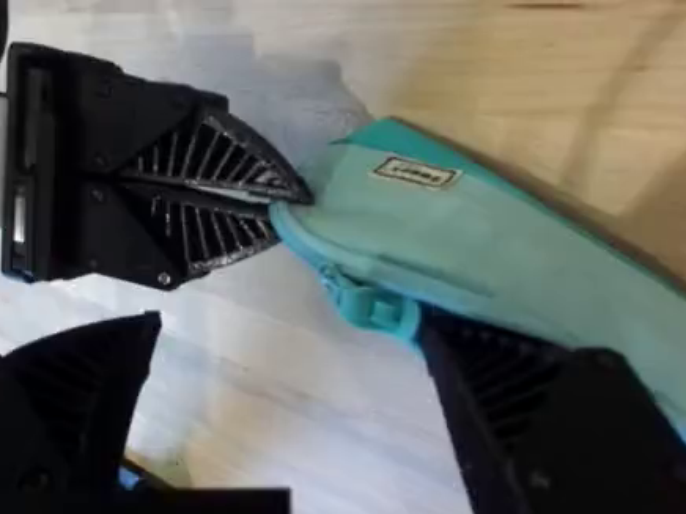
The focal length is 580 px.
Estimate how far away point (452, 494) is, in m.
0.329
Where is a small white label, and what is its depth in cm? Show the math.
Pixel: (411, 173)
Endpoints: (379, 164), (453, 180)
Size in pixels = sqrt((453 - 379)**2 + (180 - 164)**2) = 76 px
Real size ~ 3.2 cm
Distance = focal length * real size / size in pixels = 580 * 3.2 / 76 = 24.4 cm
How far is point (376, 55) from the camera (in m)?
0.286
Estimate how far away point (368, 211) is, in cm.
23.1
